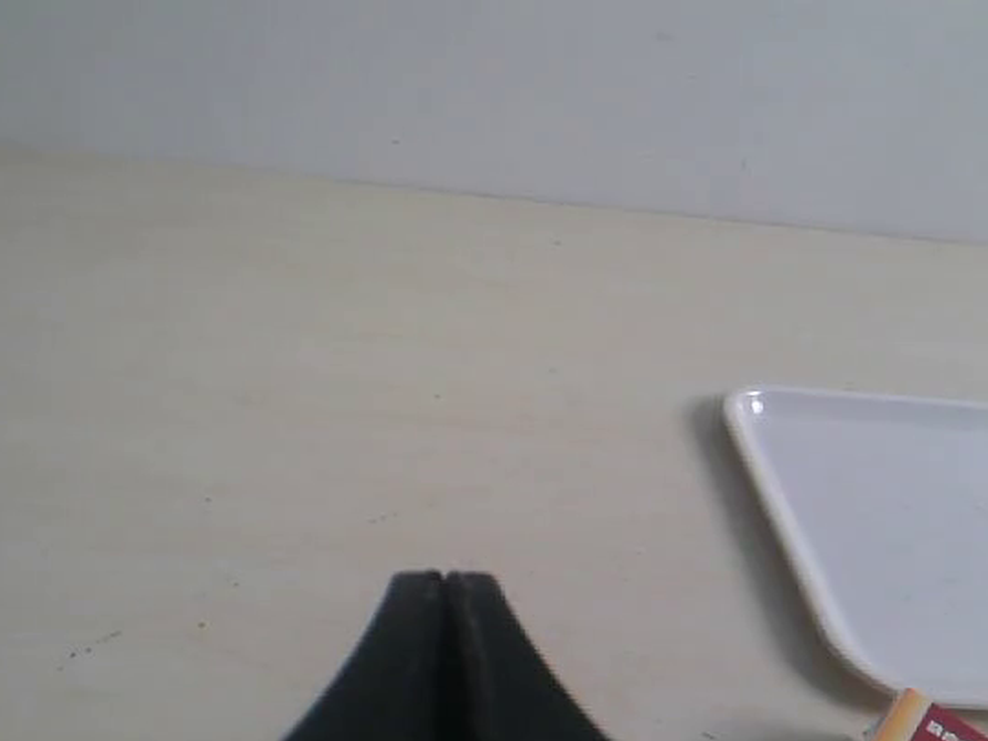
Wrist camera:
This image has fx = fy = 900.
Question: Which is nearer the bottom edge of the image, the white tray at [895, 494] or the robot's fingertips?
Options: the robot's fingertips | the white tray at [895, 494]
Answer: the robot's fingertips

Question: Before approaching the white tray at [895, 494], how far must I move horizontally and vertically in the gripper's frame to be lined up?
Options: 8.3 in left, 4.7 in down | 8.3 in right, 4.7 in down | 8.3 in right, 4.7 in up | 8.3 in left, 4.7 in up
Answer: 8.3 in right, 4.7 in down

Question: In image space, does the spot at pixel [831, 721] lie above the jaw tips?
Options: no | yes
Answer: no

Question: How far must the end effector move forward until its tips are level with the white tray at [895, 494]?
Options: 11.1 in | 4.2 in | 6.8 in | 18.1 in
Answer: 11.1 in

